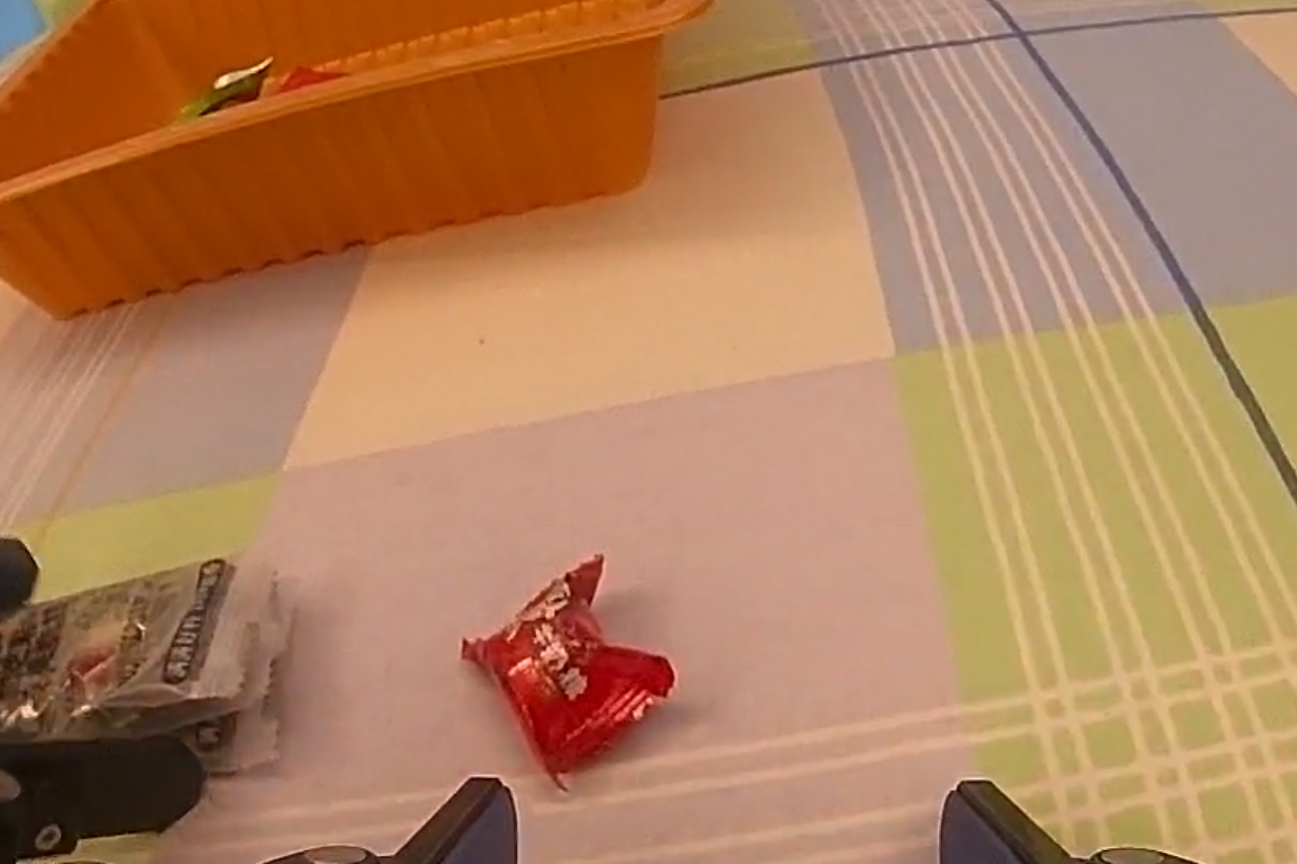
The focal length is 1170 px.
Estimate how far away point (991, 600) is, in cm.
20.4
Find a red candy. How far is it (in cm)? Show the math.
Pixel: (571, 681)
Edges: (529, 603), (620, 737)
Apparent size = √((620 − 529)² + (737 − 603)²) = 162 px
Real size ≈ 2.8 cm
Depth = focal length × real size / apparent size = 1170 × 2.8 / 162 = 20.2 cm
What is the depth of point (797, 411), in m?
0.25
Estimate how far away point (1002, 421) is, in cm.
23.9
